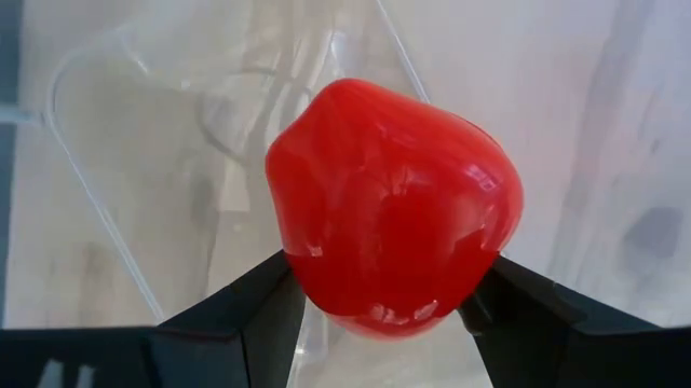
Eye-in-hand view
Test item: indicate whether the tupperware seen at [119, 151] is located left or right of the gripper.
A) left
B) right
=> A
From the camera, how far is the tupperware seen at [119, 151]?
A) 14 centimetres
B) 101 centimetres
C) 52 centimetres
D) 27 centimetres
=> A
